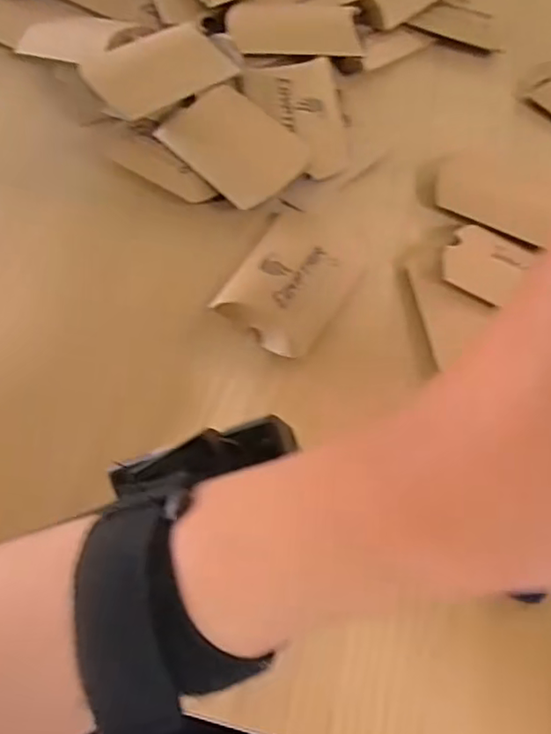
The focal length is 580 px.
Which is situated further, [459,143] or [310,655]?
[459,143]

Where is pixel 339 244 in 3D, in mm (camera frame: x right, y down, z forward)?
(36, -70, 328)

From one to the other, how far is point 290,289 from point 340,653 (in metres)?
0.174

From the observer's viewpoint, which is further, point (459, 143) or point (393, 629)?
point (459, 143)

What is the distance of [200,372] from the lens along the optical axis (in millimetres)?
298

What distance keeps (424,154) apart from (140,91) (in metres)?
0.182

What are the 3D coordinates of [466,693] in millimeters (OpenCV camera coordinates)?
(78, 133, 235)

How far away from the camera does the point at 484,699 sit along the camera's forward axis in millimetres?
234

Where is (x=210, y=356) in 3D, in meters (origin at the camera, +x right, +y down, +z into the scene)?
(-0.034, -0.005, 0.302)

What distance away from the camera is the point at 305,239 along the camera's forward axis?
12.82 inches

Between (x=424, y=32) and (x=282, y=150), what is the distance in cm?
17.2

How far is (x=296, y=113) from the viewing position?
1.149ft

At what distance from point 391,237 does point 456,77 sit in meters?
0.160

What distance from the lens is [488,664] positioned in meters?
0.240

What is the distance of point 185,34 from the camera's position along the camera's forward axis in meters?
0.358

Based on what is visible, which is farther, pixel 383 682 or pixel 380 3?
pixel 380 3

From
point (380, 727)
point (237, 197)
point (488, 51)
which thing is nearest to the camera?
point (380, 727)

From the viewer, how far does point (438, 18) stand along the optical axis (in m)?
0.419

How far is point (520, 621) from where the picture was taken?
0.810ft

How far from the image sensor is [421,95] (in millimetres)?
398

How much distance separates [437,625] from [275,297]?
0.171m

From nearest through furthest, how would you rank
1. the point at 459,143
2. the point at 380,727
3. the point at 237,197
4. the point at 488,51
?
the point at 380,727
the point at 237,197
the point at 459,143
the point at 488,51

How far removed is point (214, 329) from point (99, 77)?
0.169 meters
